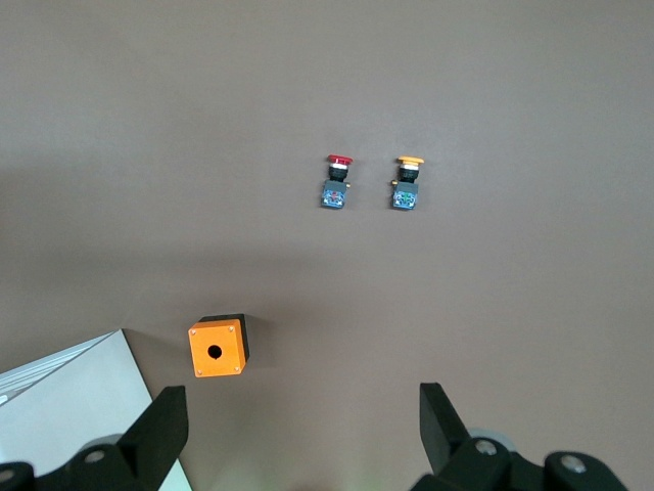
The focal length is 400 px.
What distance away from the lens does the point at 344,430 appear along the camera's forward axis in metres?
0.681

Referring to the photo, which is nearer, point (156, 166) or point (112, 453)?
point (112, 453)

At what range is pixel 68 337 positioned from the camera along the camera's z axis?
0.664 meters

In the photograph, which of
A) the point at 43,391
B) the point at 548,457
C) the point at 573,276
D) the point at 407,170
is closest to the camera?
the point at 548,457

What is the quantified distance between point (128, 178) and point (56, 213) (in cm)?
13.3

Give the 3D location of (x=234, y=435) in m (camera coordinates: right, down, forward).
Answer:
(-0.165, 0.328, 0.686)

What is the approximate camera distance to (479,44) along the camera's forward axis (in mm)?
589

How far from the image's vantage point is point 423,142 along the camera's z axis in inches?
24.07

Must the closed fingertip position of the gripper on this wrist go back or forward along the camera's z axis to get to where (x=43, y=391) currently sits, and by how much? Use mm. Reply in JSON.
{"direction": "forward", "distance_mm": 305}

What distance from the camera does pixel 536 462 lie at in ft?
2.242

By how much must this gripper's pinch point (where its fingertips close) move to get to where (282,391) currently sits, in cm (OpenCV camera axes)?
(-6.9, 18.6, 50.9)

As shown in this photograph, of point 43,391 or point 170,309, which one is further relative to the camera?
point 170,309

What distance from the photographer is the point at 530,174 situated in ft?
2.017

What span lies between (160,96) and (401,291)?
0.487m

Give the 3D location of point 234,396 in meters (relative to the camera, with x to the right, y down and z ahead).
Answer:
(-0.163, 0.256, 0.675)

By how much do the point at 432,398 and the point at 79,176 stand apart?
2.222ft

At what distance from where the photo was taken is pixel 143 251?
643mm

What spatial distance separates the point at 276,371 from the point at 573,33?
27.65 inches

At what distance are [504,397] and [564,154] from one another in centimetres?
40.8

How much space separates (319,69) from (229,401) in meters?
0.563

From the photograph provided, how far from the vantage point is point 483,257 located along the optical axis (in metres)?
0.635

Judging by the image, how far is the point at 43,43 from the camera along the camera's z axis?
60.0 centimetres

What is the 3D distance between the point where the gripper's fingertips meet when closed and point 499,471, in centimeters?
8.6

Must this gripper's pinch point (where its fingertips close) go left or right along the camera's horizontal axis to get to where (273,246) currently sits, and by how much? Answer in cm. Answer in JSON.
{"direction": "left", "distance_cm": 7.9}

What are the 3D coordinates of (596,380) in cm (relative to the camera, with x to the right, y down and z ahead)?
(45.0, 22.4, 66.0)

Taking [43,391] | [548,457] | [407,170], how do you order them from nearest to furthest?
1. [548,457]
2. [43,391]
3. [407,170]

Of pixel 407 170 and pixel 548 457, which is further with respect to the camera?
pixel 407 170
